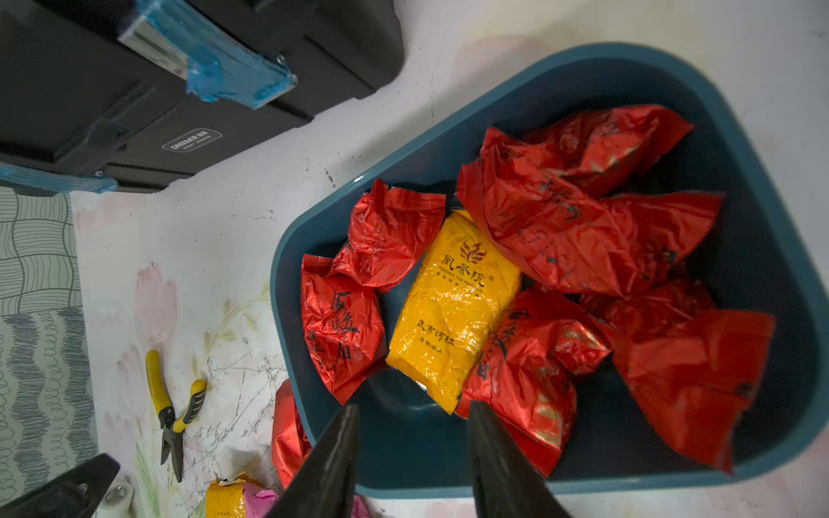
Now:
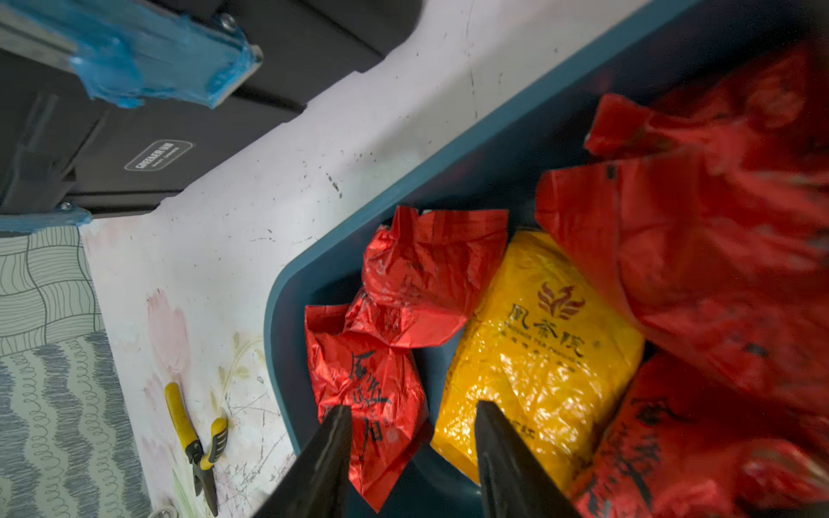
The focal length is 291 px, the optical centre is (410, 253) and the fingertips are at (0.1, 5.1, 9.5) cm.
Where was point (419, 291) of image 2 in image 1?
[385, 237]
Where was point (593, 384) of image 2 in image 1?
[489, 304]
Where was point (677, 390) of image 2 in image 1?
[534, 304]
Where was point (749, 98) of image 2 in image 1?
[561, 138]
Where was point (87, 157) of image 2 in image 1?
[144, 133]
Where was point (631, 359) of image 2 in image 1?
[511, 287]
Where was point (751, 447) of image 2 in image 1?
[560, 323]
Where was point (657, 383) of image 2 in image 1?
[524, 301]
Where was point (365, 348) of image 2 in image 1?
[344, 289]
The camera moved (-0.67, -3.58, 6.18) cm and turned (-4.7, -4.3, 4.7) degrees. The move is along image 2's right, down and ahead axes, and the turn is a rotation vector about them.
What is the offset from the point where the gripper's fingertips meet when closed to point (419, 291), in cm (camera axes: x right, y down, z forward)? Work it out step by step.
Match in image 1: (385, 237)
Lens distortion: small
Corrected for the turn = (385, 237) rotated by (4.7, 4.3, -4.7) degrees = (405, 214)
Shift in y = 214 - 291 = -77 px
Pixels from centre = 214 - 253 = -39 px
Depth = (focal length * move down - pixels from centre * move ahead) / shift = (291 * (-3.58) - (-39) * 6.18) / (-77) = (-1041.78 - (-241.02)) / (-77) = -800.76 / (-77) = 10.4 cm
Right of the camera = (x - centre x) * depth / focal length = (419 - 410) * 10.4 / 291 = 0.3 cm
Down from the camera = (y - centre y) * depth / focal length = (291 - 253) * 10.4 / 291 = 1.4 cm
Offset = (right, down, depth) - fingertips = (0.3, 1.4, 10.4) - (0.1, 5.1, 9.5) = (0.2, -3.7, 0.9) cm
Between the fingers? no
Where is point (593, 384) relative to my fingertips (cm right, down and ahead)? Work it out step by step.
Match in image 1: (489, 304)
Lens distortion: small
Corrected for the turn = (489, 304) rotated by (4.7, 4.3, -4.7) degrees = (515, 273)
Shift in y = 273 - 384 = -111 px
Pixels from centre = 273 - 253 = 20 px
Depth = (focal length * move down - pixels from centre * move ahead) / shift = (291 * (-3.58) - 20 * 6.18) / (-111) = (-1041.78 - 123.6) / (-111) = -1165.38 / (-111) = 10.5 cm
Right of the camera ~ 6.7 cm
Down from the camera ~ 4.4 cm
Offset = (right, down, depth) - fingertips = (6.7, 4.4, 10.5) - (0.1, 5.1, 9.5) = (6.6, -0.7, 1.0) cm
Between the fingers? no
